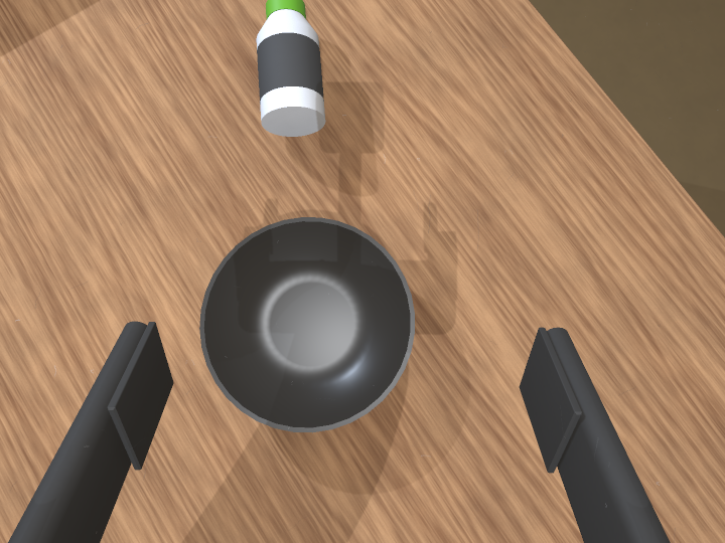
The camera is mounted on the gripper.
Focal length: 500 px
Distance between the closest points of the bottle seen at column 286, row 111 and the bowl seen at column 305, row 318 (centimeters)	7.5
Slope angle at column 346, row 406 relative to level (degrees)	54
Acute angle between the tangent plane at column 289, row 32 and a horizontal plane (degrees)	9
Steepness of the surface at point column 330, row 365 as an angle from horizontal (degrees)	0
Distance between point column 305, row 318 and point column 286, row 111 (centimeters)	14.6
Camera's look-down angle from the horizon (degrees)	80
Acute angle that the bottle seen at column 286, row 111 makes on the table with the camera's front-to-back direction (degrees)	6
